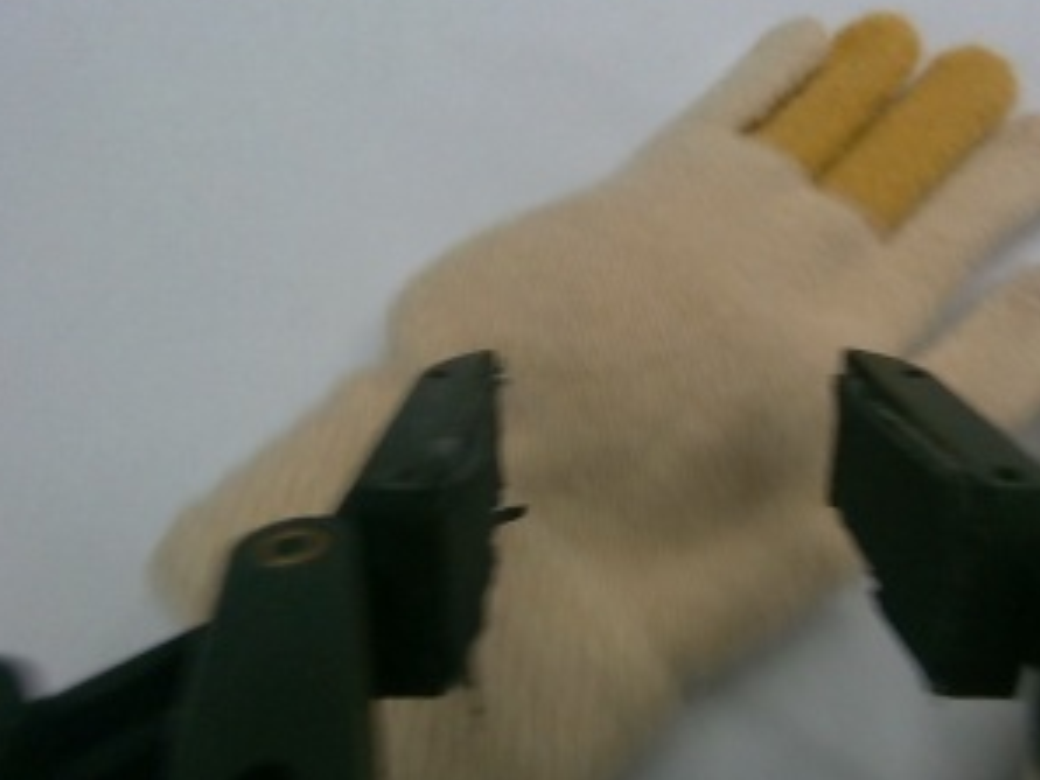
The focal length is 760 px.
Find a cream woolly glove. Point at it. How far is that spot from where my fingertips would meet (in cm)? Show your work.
Where the fingertips would meet: at (664, 411), depth ≈ 11.2 cm
Cream woolly glove: at (670, 299), depth ≈ 13.0 cm
Ahead = object depth - fingertip depth = 13.0 - 11.2 = 1.8 cm
Right of the fingertips ≈ 0.2 cm
Down from the fingertips ≈ -1.8 cm
Distance = √(ahead² + right² + down²) = √(1.8² + 0.2² + (-1.8)²) = 2.6 cm
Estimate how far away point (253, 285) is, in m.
0.162
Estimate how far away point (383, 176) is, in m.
0.175
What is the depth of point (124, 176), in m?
0.177
